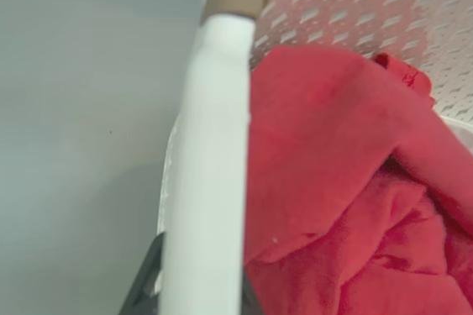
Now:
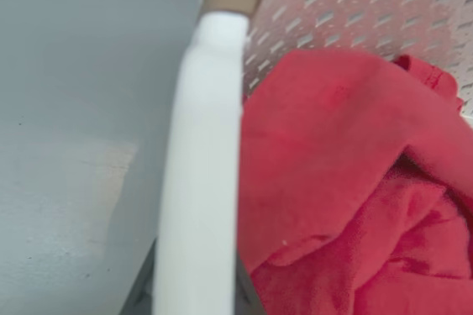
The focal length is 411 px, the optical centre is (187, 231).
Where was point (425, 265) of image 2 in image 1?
moved
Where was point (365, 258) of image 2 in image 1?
moved
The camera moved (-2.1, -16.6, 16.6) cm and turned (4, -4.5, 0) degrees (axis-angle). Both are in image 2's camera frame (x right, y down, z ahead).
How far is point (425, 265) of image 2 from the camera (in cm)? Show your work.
Same point in image 1: it moved, so can't triangulate
Depth by eye ~ 10.6 cm
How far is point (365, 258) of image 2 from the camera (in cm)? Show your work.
Same point in image 1: it moved, so can't triangulate
Depth by eye ~ 10.1 cm
